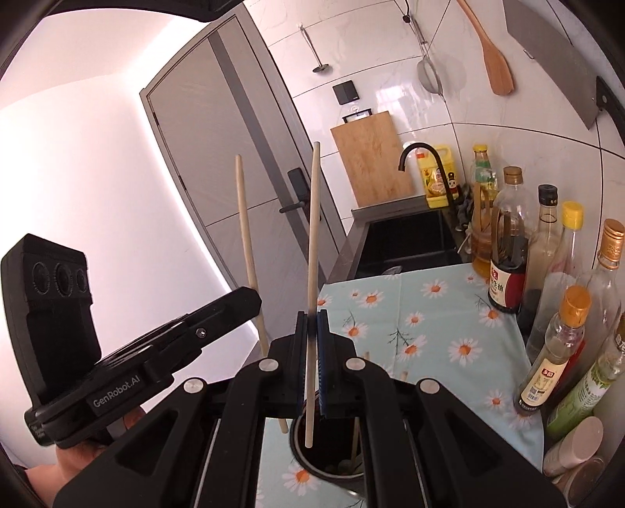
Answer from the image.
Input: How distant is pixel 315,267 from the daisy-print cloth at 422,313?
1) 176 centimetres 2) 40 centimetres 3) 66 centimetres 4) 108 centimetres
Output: 2
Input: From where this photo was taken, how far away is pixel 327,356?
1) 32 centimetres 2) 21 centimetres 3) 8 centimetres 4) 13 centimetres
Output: 3
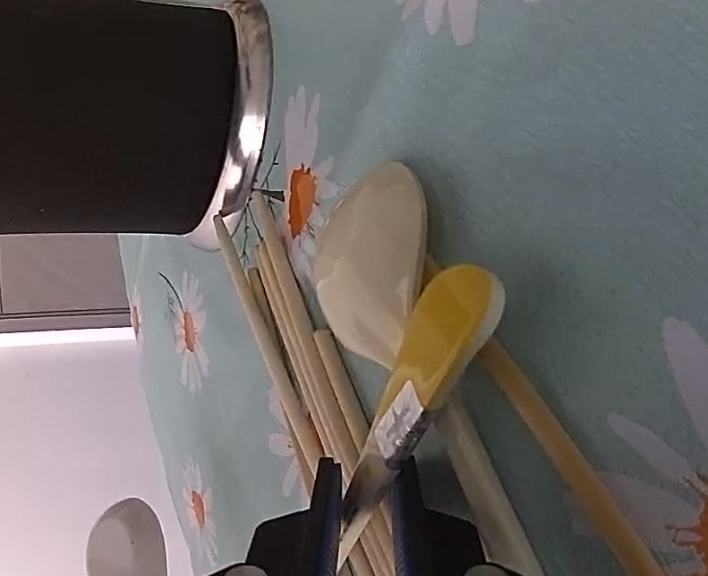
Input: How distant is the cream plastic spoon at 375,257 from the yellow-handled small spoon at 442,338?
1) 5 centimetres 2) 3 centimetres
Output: 2
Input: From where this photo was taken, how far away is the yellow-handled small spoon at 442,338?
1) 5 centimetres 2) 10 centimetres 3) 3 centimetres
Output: 2
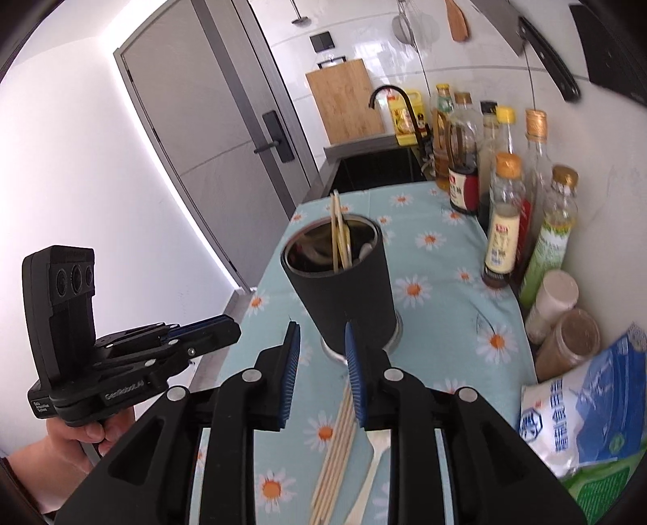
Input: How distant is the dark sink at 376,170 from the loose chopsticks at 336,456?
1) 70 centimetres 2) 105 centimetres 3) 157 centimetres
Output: 2
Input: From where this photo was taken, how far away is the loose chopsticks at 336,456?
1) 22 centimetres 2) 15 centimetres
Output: 1
